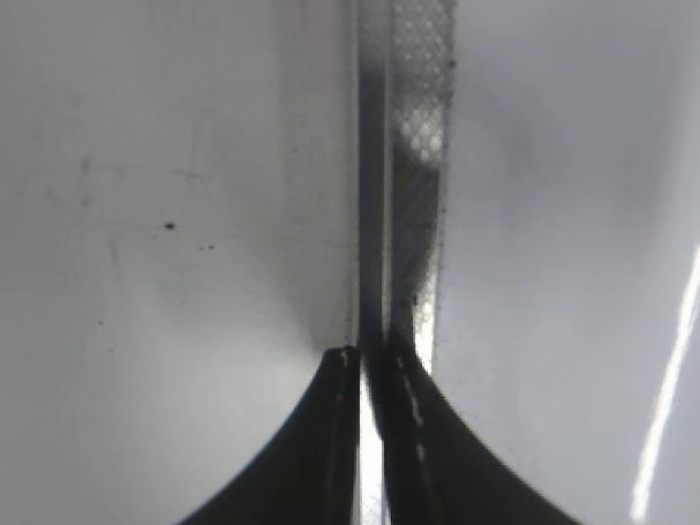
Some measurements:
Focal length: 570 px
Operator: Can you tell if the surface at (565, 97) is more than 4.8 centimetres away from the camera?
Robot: Yep.
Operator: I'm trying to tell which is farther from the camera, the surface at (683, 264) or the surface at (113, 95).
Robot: That's the surface at (683, 264).
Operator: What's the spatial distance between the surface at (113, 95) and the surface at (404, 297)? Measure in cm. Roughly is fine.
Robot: About 7 centimetres, straight-line.
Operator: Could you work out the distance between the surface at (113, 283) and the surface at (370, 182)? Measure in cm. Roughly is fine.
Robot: ~6 centimetres
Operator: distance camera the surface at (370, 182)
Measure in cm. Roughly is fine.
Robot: I'd estimate 11 centimetres.
